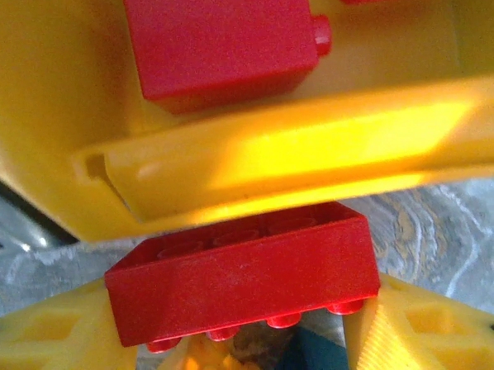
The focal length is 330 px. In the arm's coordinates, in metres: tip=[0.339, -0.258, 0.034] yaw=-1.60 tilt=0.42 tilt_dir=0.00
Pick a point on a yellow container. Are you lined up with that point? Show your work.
Yellow container: pixel (296, 164)
Going straight down, the gripper lands at: (238, 294)
Gap right in the picture ≈ 0.012 m
Gap up in the picture ≈ 0.037 m
Picture right, in the arm's axes = (cos(yaw), sin(yaw)) = (cos(-1.60), sin(-1.60)) = (-0.029, -1.000)
Picture up, in the arm's axes = (-sin(yaw), cos(yaw)) = (1.000, -0.029)
Move = gap right × picture right + gap up × picture up = 0.012 × (-0.029, -1.000) + 0.037 × (1.000, -0.029) = (0.037, -0.013) m
Target = tip + move = (0.339, -0.258) + (0.037, -0.013) = (0.376, -0.271) m
Distance to move = √(0.037² + (-0.013)²) = 0.039 m
Lined up (within 0.02 m)? 0.039 ≥ 0.02, so no
